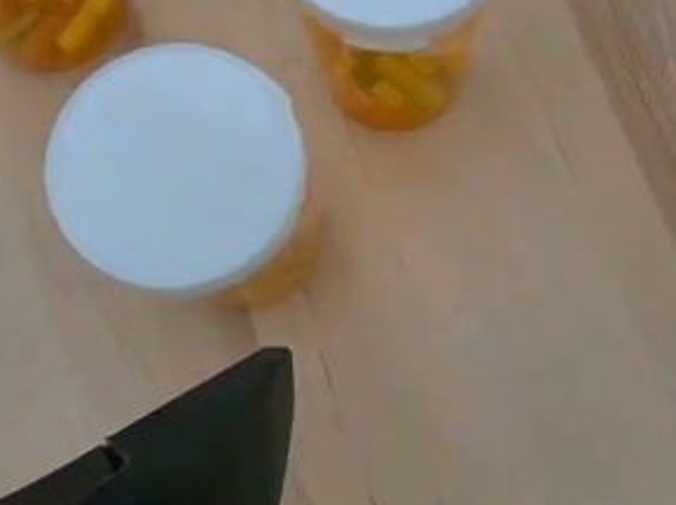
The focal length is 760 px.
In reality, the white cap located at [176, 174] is 4.5 centimetres wide.
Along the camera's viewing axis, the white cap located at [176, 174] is 13.2 centimetres out.
